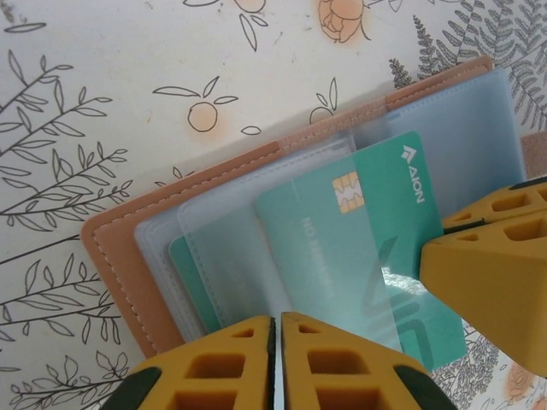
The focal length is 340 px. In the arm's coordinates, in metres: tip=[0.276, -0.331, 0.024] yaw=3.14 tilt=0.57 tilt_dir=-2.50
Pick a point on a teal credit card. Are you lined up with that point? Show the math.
Teal credit card: at (360, 215)
Spot straight below the gripper: (254, 310)
Gap right in the picture ≈ 0.028 m
Gap up in the picture ≈ 0.030 m
Picture right, in the arm's axes = (cos(yaw), sin(yaw)) = (cos(3.14), sin(3.14)) = (-1.000, 0.002)
Picture up, in the arm's axes = (-sin(yaw), cos(yaw)) = (-0.002, -1.000)
Move = gap right × picture right + gap up × picture up = 0.028 × (-1.000, 0.002) + 0.030 × (-0.002, -1.000) = (-0.028, -0.030) m
Target = tip + move = (0.276, -0.331) + (-0.028, -0.030) = (0.248, -0.361) m
Distance to move = √((-0.028)² + (-0.030)²) = 0.041 m
Lined up (within 0.02 m)? 0.041 ≥ 0.02, so no
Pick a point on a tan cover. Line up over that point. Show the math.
Tan cover: at (107, 234)
Spot straight below the gripper: (254, 310)
Gap right in the picture ≈ -0.041 m
Gap up in the picture ≈ 0.030 m
Picture right, in the arm's axes = (cos(yaw), sin(yaw)) = (cos(3.14), sin(3.14)) = (-1.000, 0.002)
Picture up, in the arm's axes = (-sin(yaw), cos(yaw)) = (-0.002, -1.000)
Move = gap right × picture right + gap up × picture up = -0.041 × (-1.000, 0.002) + 0.030 × (-0.002, -1.000) = (0.041, -0.030) m
Target = tip + move = (0.276, -0.331) + (0.041, -0.030) = (0.317, -0.361) m
Distance to move = √(0.041² + (-0.030)²) = 0.051 m
Lined up before the move (within 0.02 m)? 0.051 ≥ 0.02, so no
